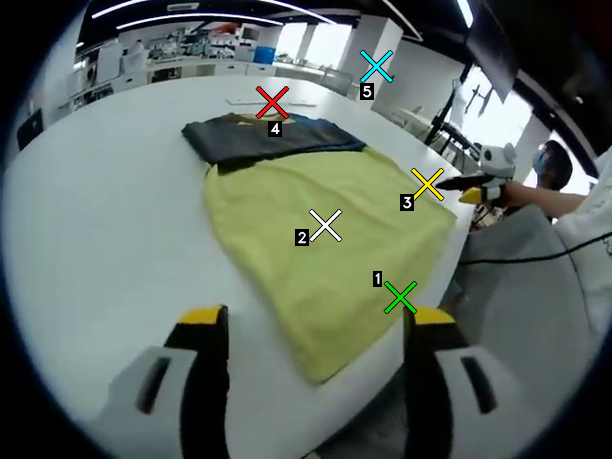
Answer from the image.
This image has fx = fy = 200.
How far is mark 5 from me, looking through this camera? Looks like 3304 mm.
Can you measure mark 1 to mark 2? I get 107 mm.
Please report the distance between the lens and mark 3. Estimated at 405 mm.
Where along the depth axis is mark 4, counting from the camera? It's roughly 487 mm from the lens.
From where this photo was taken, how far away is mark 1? The depth is 174 mm.
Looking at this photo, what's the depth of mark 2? Mark 2 sits about 210 mm away.
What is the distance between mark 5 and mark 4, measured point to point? They're about 4488 mm apart.
